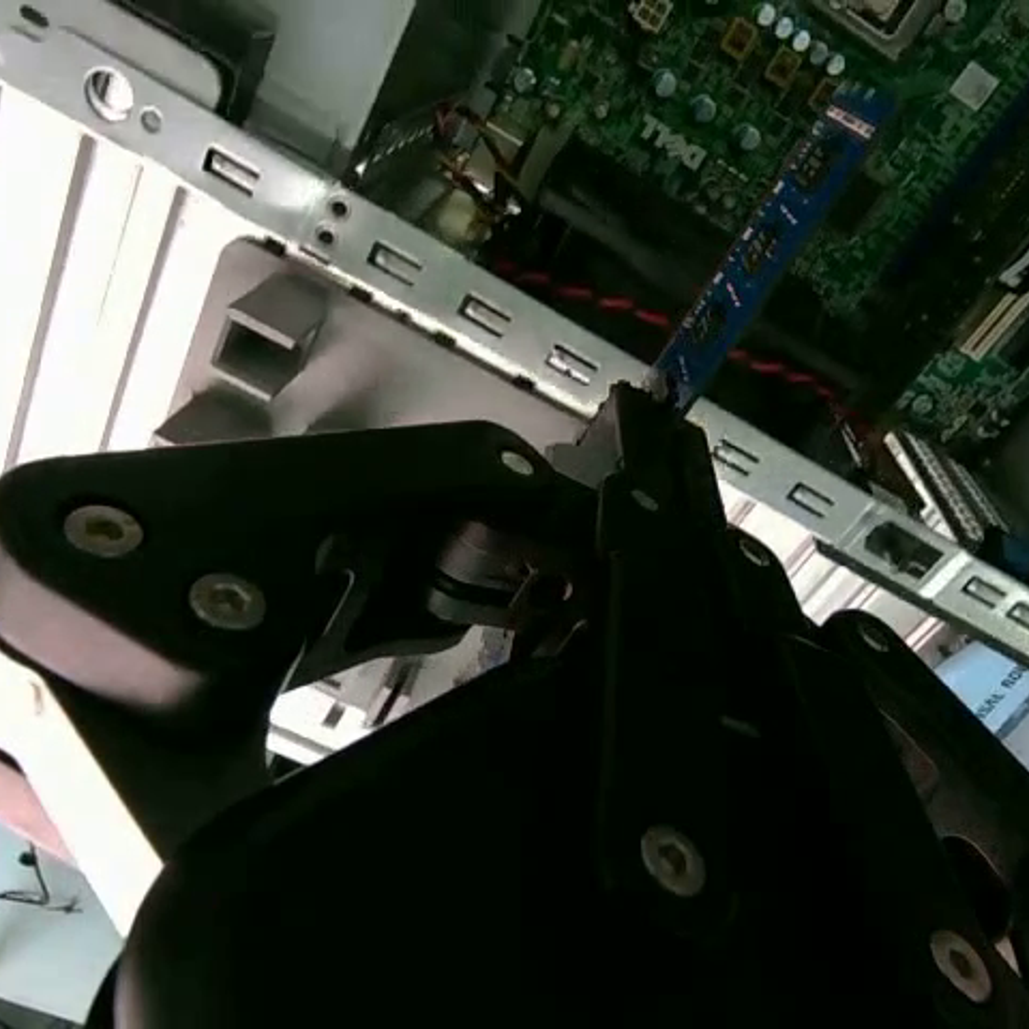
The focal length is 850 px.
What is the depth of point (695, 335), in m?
0.162
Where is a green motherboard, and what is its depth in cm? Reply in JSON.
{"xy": [804, 88], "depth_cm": 29.9}
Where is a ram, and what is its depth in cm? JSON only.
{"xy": [762, 245], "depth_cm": 15.3}
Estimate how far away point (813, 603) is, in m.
0.425
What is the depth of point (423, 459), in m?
0.106
